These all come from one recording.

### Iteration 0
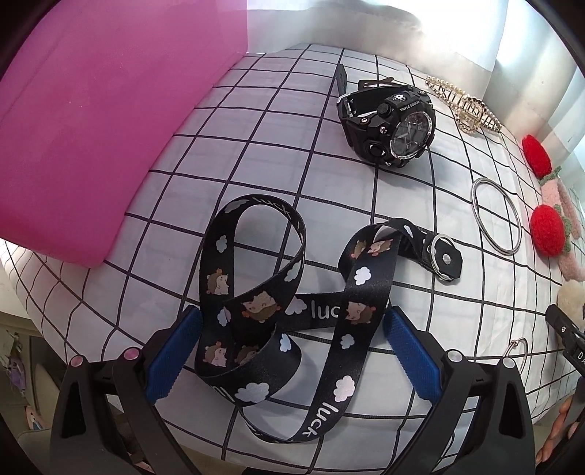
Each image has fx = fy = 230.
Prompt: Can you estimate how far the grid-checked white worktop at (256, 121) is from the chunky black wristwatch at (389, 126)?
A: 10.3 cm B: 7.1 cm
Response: A


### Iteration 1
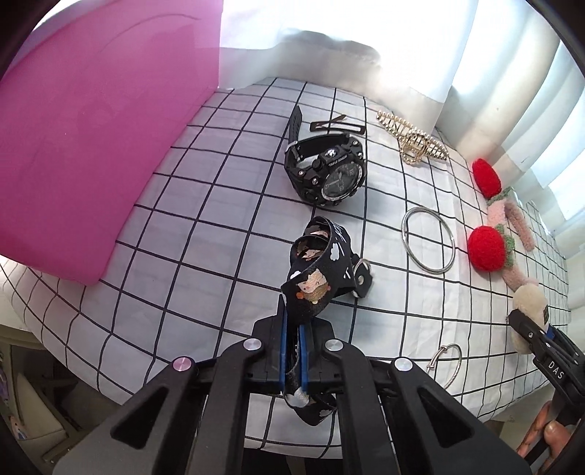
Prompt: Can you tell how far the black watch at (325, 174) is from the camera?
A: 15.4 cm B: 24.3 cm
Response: A

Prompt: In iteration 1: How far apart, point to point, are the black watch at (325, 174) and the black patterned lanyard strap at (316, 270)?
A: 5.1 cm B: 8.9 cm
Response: B


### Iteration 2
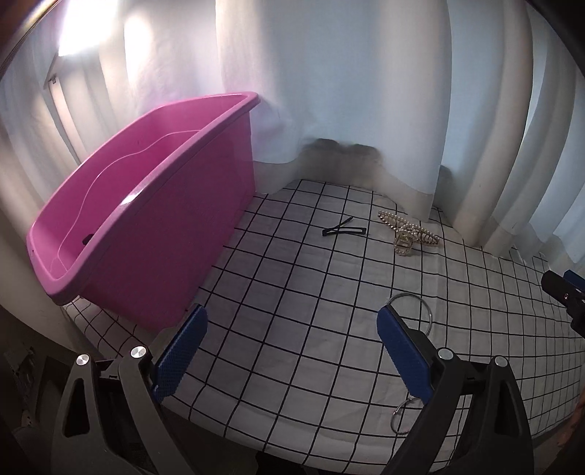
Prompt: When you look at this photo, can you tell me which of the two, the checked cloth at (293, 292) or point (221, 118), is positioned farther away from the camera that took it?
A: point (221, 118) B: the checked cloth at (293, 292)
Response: B

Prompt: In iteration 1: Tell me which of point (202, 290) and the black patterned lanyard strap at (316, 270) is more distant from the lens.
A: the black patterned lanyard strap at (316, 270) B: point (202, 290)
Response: B

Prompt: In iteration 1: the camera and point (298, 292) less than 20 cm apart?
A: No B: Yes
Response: B

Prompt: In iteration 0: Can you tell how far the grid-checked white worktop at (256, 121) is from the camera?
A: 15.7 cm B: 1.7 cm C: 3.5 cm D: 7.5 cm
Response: A

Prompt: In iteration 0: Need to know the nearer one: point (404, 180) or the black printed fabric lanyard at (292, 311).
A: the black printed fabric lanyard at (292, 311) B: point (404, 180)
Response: A

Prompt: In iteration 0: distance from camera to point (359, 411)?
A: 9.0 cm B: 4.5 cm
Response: A

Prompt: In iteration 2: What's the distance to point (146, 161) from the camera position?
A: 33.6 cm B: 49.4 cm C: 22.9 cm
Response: A

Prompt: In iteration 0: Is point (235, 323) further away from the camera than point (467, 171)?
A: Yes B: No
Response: B

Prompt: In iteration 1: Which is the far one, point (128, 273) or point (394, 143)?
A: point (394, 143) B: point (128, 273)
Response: A

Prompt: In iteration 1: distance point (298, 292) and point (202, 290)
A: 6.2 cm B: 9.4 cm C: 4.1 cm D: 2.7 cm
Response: B

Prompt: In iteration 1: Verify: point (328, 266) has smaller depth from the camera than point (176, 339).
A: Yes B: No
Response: A

